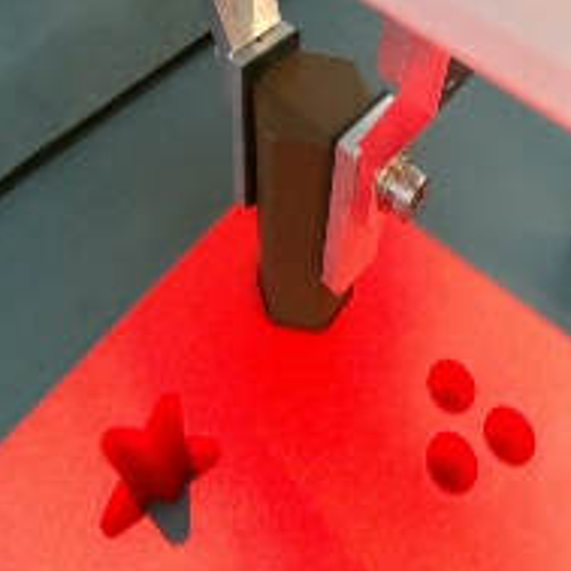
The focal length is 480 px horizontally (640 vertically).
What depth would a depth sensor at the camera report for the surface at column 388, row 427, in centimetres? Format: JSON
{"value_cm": 15}
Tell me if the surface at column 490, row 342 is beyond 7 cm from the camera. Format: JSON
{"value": true}
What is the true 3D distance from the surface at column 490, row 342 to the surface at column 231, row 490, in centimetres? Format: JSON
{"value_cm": 9}
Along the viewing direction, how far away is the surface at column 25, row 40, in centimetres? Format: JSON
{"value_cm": 27}
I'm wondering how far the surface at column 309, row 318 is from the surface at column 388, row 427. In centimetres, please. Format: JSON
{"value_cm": 4}
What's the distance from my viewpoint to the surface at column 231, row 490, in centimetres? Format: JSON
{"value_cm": 14}
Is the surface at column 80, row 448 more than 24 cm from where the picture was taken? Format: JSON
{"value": false}
